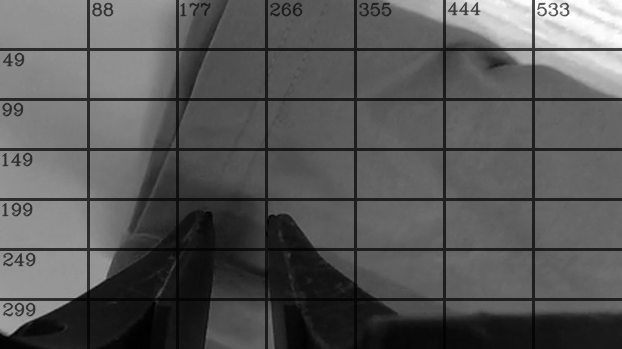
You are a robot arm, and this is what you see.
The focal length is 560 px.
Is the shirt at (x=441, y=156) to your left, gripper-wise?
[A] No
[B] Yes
A

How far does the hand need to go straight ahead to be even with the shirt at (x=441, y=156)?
0.019 metres.

